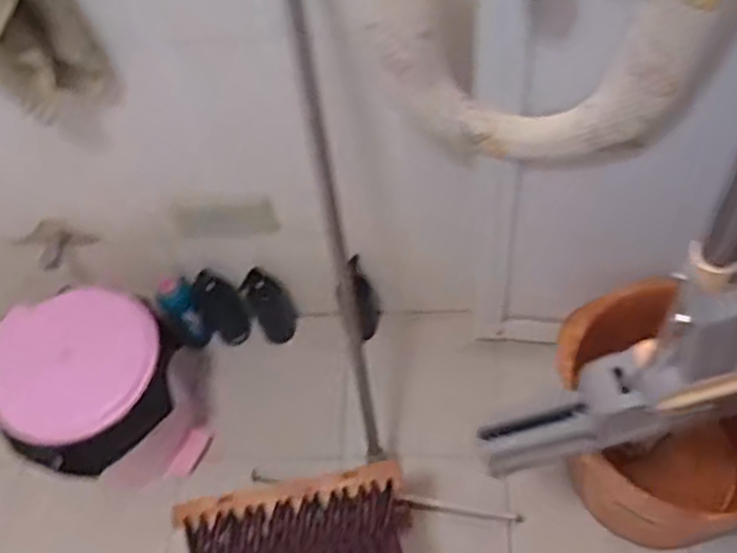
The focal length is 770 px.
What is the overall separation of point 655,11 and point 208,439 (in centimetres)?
108.3

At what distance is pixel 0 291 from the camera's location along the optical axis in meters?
1.575

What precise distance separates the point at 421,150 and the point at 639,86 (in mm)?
469

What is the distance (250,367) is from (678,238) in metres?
0.843

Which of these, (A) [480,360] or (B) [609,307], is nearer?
(B) [609,307]

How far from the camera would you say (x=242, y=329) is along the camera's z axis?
156.7cm

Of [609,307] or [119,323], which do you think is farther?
[119,323]

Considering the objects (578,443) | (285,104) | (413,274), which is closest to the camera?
(578,443)

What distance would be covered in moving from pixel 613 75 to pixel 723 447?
0.769 metres

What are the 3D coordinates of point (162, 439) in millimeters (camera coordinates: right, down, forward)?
(-372, 294, 1434)

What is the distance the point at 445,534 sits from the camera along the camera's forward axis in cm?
136.7

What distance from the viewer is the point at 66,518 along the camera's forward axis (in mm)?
1379

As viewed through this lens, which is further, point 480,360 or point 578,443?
point 480,360

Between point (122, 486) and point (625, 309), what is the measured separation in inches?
36.65

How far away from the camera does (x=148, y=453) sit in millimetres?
1432

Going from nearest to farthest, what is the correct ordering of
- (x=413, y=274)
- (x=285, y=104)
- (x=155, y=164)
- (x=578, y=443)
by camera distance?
(x=578, y=443) → (x=285, y=104) → (x=155, y=164) → (x=413, y=274)

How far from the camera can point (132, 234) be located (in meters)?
1.384

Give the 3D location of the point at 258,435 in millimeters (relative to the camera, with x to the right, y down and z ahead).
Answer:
(-206, 299, 1484)

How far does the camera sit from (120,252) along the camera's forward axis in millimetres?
1427

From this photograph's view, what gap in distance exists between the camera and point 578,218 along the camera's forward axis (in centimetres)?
127.7

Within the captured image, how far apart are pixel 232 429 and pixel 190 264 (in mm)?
319

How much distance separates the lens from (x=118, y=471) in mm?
1422

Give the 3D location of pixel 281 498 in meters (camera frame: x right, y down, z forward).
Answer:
(-0.122, 0.315, 1.122)
